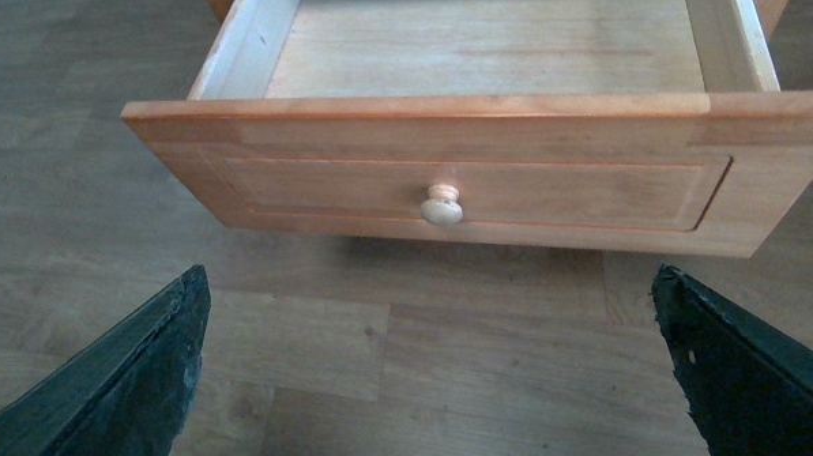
[request] distance left right from fingers to the drawer @ [557, 61]? Round it.
[reply] Right: 0.13 m.
[request] Lateral offset direction of the round knob @ [441, 211] relative to the TCP: left or right?
[reply] Right.
[request] Project the fingertip-to-drawer @ [557, 61] vector onto the approach axis: how long is it? Round it.
[reply] Approximately 0.32 m.
